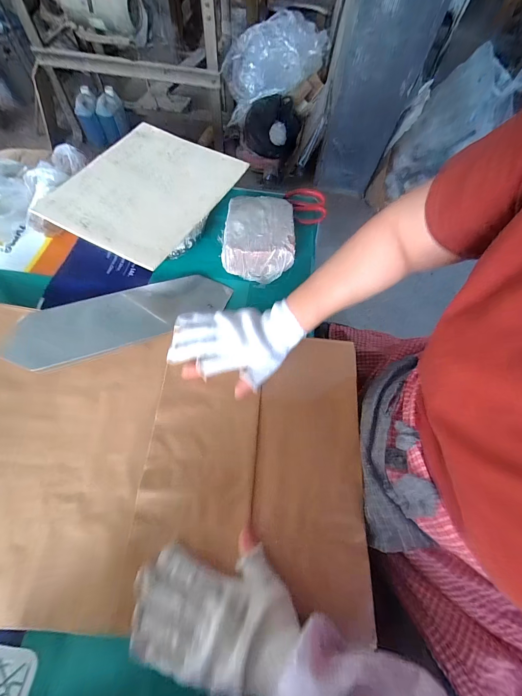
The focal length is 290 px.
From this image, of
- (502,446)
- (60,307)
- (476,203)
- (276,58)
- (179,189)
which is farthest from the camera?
(276,58)

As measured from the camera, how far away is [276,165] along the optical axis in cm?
161.8

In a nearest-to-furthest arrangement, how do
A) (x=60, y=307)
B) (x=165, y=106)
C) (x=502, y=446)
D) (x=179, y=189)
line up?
1. (x=502, y=446)
2. (x=60, y=307)
3. (x=179, y=189)
4. (x=165, y=106)

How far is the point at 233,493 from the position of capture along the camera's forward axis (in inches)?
14.01

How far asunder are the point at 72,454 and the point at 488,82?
5.785 feet

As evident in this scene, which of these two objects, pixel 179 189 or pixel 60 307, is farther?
pixel 179 189

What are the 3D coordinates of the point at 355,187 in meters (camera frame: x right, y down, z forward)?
(0.473, -0.802, 1.471)

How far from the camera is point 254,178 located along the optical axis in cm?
160.5

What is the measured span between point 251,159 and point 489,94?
106.2 centimetres

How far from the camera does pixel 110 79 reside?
161.8cm

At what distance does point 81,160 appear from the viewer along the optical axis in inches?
22.44

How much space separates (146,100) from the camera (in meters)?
1.73

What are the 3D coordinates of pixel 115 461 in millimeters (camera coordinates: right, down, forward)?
(-185, 144, 371)

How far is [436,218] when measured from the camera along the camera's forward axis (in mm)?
286

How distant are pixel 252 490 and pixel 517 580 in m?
0.25

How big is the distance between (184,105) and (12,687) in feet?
7.86

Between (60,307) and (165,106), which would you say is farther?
(165,106)

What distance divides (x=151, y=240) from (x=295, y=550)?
1.477 ft

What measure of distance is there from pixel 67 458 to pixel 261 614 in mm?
285

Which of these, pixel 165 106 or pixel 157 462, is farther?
pixel 165 106

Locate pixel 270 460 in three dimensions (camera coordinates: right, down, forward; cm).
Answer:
(1.2, 14.6, 38.0)

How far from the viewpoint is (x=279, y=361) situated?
416 mm

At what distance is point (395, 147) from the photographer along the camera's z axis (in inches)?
49.54
